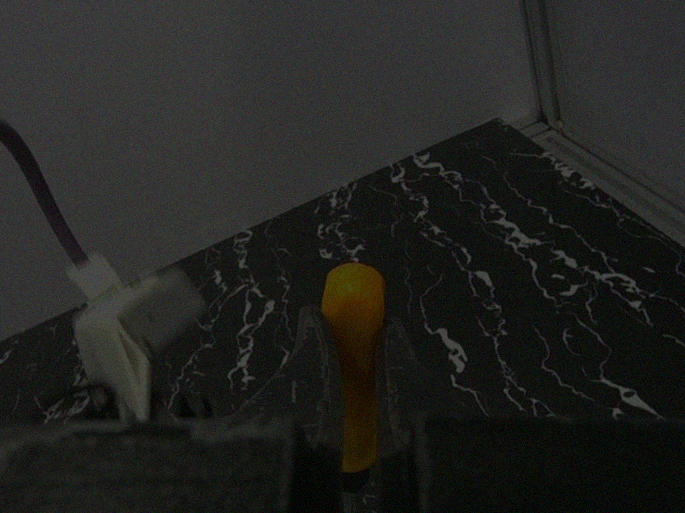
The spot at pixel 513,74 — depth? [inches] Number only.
26.6
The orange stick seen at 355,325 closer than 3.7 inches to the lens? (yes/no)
no
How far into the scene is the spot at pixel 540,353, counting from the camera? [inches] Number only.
15.3
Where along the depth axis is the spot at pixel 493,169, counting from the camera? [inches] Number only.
23.8
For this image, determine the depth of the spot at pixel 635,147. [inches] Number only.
21.2
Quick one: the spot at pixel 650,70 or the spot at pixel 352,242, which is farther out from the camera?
spot at pixel 352,242
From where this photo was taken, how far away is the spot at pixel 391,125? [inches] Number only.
26.8
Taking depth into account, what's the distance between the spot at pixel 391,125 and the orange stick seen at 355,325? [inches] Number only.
23.2
